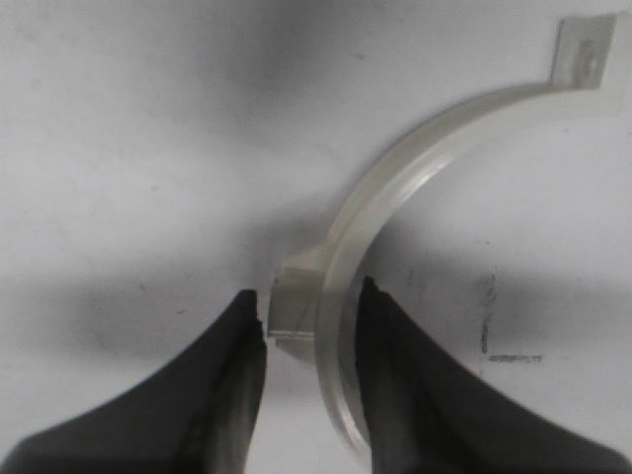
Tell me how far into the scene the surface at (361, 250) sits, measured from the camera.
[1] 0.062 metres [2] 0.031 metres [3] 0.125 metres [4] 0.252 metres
3
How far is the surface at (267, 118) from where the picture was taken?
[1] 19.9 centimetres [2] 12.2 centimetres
2
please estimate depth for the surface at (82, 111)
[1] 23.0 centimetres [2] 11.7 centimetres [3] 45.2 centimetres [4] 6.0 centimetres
2
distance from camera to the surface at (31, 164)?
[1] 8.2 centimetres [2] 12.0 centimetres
2
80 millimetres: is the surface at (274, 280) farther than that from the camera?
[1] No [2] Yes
2
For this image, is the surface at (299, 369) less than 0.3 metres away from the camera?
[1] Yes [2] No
1
